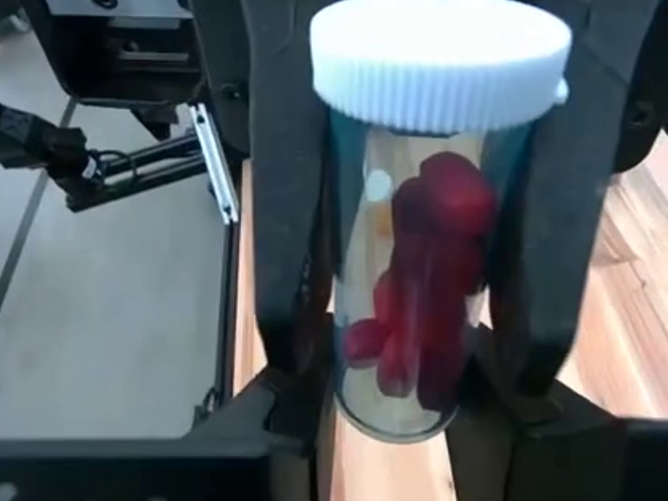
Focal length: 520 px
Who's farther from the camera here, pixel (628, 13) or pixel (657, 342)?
pixel (657, 342)

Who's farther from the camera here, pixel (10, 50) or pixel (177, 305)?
pixel (10, 50)

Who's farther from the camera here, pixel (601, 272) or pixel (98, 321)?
pixel (98, 321)

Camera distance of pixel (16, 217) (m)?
2.29 metres

